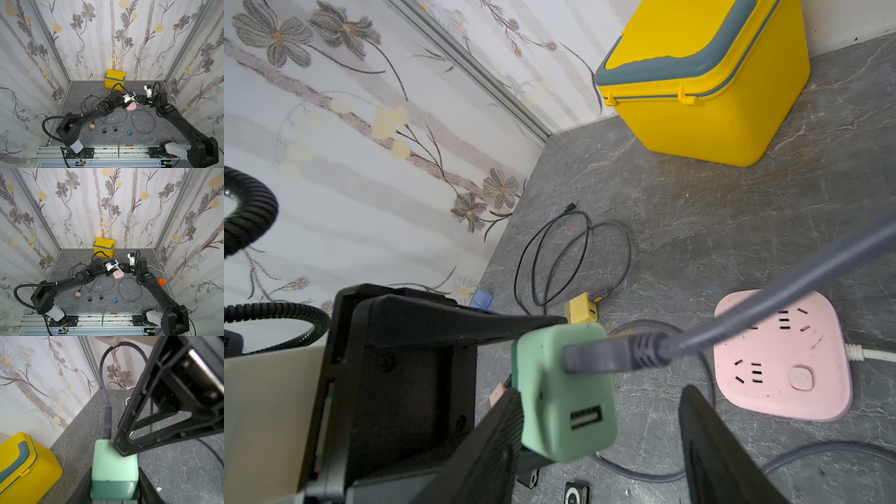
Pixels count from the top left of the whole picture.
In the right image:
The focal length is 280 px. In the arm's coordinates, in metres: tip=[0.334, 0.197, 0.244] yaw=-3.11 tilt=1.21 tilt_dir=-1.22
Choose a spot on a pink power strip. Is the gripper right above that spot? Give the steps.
Pink power strip: at (783, 354)
Where the gripper would land: (597, 406)
Offset right in the picture ≈ 0.034 m
Offset up in the picture ≈ 0.056 m
Picture right, in the arm's axes = (cos(yaw), sin(yaw)) = (cos(-3.11), sin(-3.11)) = (-1.000, -0.032)
Picture up, in the arm's axes = (-sin(yaw), cos(yaw)) = (0.032, -1.000)
Move = offset right · picture right + offset up · picture up = 0.034 · (-1.000, -0.032) + 0.056 · (0.032, -1.000) = (-0.032, -0.057) m
Target = tip + move = (0.334, 0.197) + (-0.032, -0.057) = (0.302, 0.140) m
Length of the move = √((-0.032)² + (-0.057)²) = 0.065 m
Lined up (within 0.02 m)? 0.065 ≥ 0.02, so no
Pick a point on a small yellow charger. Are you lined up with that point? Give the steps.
Small yellow charger: at (581, 308)
Where the gripper would land: (597, 406)
Offset right in the picture ≈ -0.195 m
Offset up in the picture ≈ 0.159 m
Picture right, in the arm's axes = (cos(yaw), sin(yaw)) = (cos(-3.11), sin(-3.11)) = (-1.000, -0.032)
Picture up, in the arm's axes = (-sin(yaw), cos(yaw)) = (0.032, -1.000)
Move = offset right · picture right + offset up · picture up = -0.195 · (-1.000, -0.032) + 0.159 · (0.032, -1.000) = (0.200, -0.153) m
Target = tip + move = (0.334, 0.197) + (0.200, -0.153) = (0.534, 0.044) m
Length of the move = √(0.200² + (-0.153)²) = 0.252 m
Lined up (within 0.02 m)? 0.252 ≥ 0.02, so no
